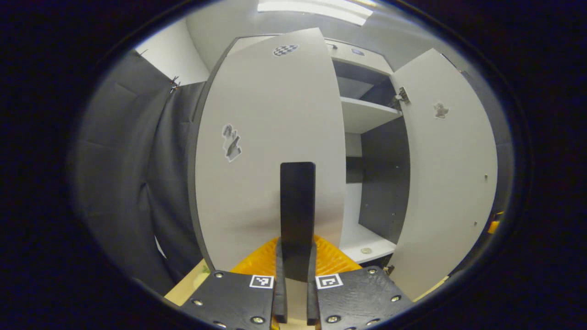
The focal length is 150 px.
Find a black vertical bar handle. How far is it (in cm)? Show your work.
Pixel: (298, 172)
Edge pixels: (280, 221), (314, 221)
Size in pixels = 314 - 280 = 34 px
Real size ≈ 2.8 cm
Distance from the camera = focal length · real size / size in pixels = 150 · 2.8 / 34 = 12.4 cm
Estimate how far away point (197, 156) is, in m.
0.182
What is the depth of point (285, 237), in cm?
11.7
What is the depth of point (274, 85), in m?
0.198
